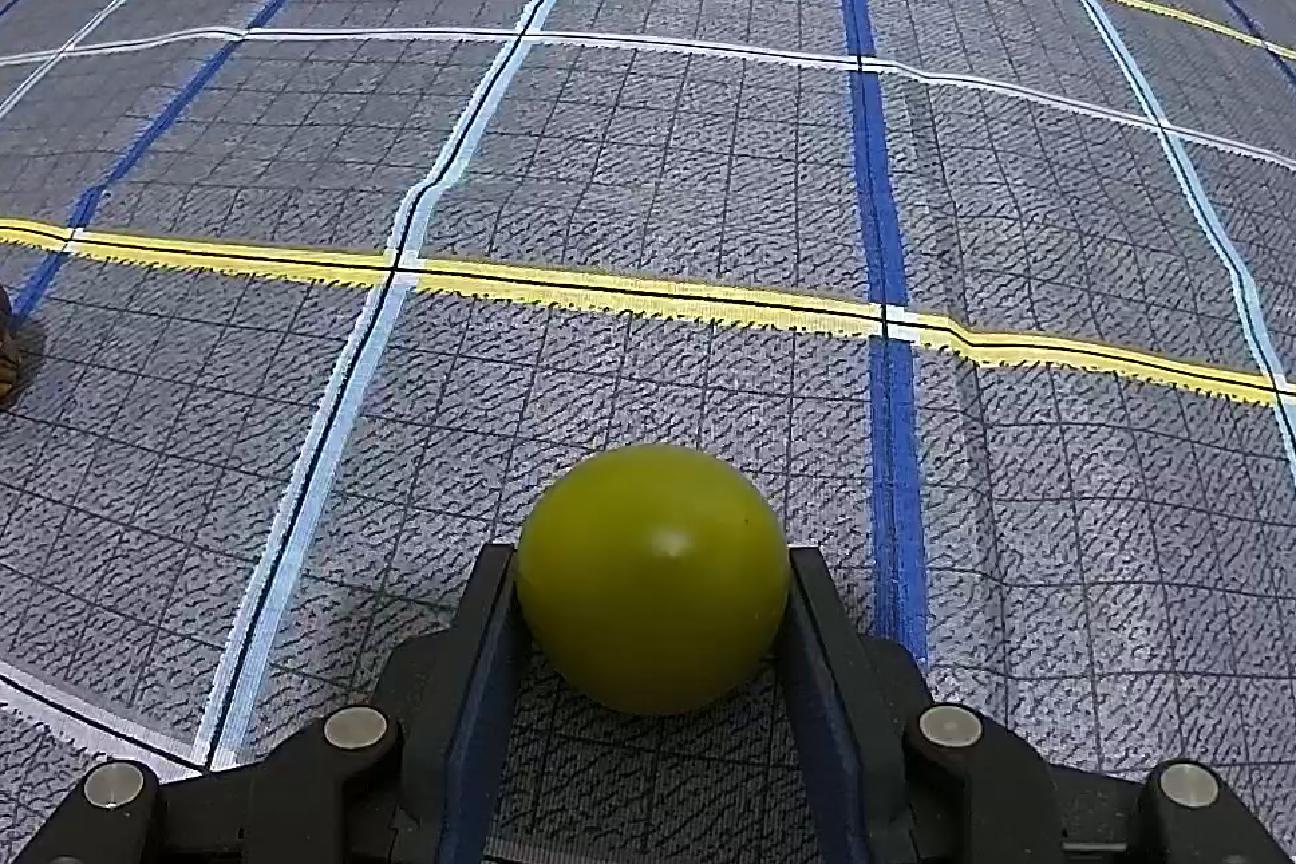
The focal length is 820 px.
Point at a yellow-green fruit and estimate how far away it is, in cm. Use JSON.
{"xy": [655, 580], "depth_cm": 9.4}
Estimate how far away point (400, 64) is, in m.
0.230
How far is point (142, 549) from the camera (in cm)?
12.9
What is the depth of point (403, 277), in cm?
17.1
